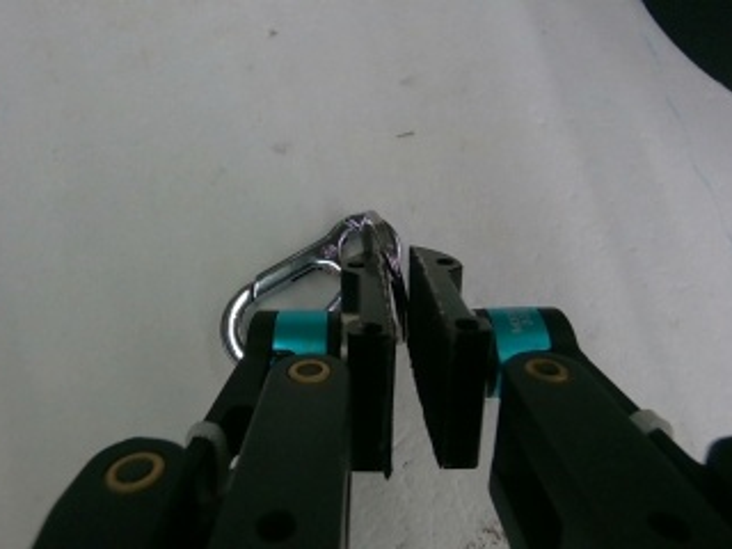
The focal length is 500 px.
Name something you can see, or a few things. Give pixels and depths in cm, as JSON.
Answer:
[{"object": "silver carabiner", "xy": [275, 287], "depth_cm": 11.8}]

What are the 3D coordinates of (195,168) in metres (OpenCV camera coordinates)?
(-0.043, -0.027, 0.123)

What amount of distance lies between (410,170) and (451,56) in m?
0.035

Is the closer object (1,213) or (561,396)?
(561,396)

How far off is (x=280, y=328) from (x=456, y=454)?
3.5 cm

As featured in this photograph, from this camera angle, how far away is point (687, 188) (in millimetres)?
138

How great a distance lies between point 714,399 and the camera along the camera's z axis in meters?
0.131

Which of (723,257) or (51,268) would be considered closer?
(51,268)

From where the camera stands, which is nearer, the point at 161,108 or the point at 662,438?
the point at 662,438

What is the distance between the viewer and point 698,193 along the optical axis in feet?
0.454

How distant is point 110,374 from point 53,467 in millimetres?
24

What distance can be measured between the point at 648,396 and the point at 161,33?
157 millimetres

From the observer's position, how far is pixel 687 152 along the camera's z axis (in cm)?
14.0

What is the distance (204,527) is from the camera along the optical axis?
5.6 cm

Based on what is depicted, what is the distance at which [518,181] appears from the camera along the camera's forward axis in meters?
0.133

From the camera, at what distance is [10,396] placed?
4.36 inches

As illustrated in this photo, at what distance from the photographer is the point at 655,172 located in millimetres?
138

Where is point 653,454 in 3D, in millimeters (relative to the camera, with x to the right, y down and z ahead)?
(31, 20, 55)
